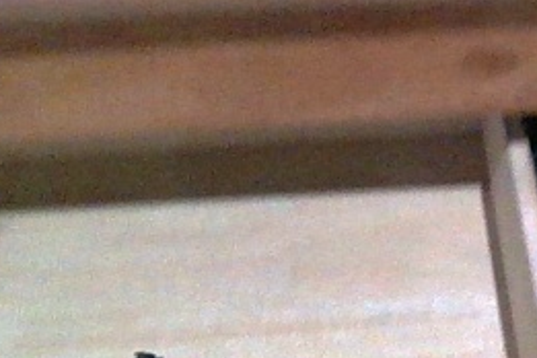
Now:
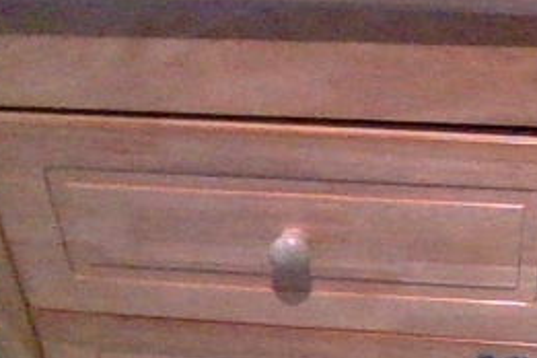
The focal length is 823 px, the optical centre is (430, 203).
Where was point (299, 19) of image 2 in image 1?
[140, 26]
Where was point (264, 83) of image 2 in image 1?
[108, 100]
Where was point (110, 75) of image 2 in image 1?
out of view
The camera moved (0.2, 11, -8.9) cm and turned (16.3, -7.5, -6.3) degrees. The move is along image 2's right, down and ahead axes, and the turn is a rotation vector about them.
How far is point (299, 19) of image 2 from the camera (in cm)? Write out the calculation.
Same point in image 1: (140, 26)
Lens distortion: small
Corrected for the turn = (140, 26) rotated by (-16.3, 7.5, 6.3) degrees = (269, 242)
Parallax in y = 242 - 19 = 223 px
Pixels from centre = 242 - 203 = 39 px
Depth = (focal length * move down - pixels from centre * move ahead) / parallax = (823 * 11 - 39 * (-8.9)) / 223 = (9053 - (-347.1)) / 223 = 9400.1 / 223 = 42.2 cm
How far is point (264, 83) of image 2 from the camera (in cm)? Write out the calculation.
Same point in image 1: (108, 100)
Lens distortion: small
Corrected for the turn = (108, 100) rotated by (-16.3, 7.5, 6.3) degrees = (227, 307)
Parallax in y = 307 - 83 = 224 px
Pixels from centre = 307 - 203 = 104 px
Depth = (focal length * move down - pixels from centre * move ahead) / parallax = (823 * 11 - 104 * (-8.9)) / 224 = (9053 - (-925.6)) / 224 = 9978.6 / 224 = 44.5 cm
